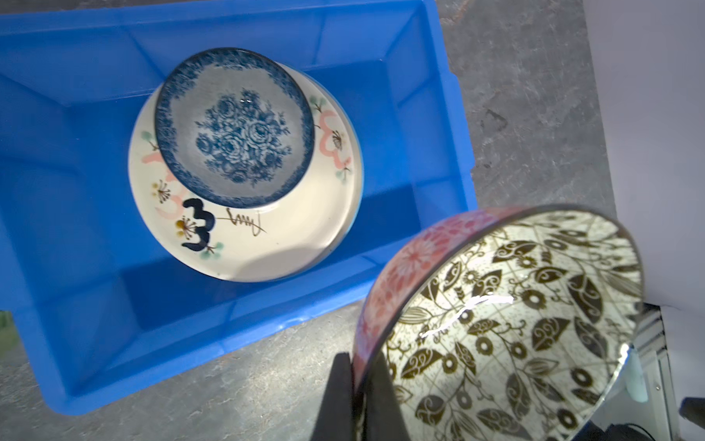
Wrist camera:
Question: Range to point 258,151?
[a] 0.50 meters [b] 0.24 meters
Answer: [b] 0.24 meters

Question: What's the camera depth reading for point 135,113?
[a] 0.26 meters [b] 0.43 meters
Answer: [a] 0.26 meters

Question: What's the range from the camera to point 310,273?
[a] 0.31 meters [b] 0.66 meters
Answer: [a] 0.31 meters

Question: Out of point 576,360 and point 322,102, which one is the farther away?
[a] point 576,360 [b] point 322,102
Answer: [b] point 322,102

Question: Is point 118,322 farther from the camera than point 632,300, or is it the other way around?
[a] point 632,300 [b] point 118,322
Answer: [b] point 118,322

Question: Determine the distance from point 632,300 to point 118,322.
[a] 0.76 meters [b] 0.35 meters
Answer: [b] 0.35 meters

